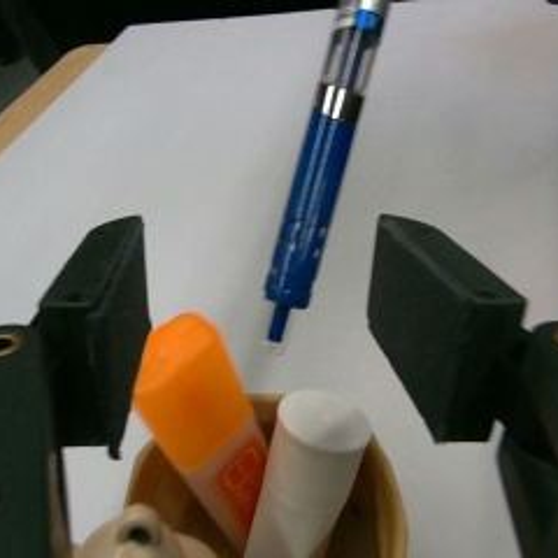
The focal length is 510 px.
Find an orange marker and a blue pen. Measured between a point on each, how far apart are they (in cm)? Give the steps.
Orange marker: at (198, 412), depth ≈ 12.3 cm
Blue pen: at (315, 191), depth ≈ 11.3 cm
Gap in the image plane ≈ 5.8 cm
Depth gap = 12.3 − 11.3 = 1.0 cm
Distance = √(gap in the image plane² + depth gap²) = √(5.8² + 1.0²) = 5.9 cm
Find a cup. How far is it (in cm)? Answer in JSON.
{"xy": [384, 514], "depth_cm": 13.6}
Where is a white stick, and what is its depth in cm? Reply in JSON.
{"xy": [312, 473], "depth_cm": 12.7}
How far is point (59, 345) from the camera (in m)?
0.078
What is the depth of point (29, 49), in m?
1.419
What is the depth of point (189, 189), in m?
0.362
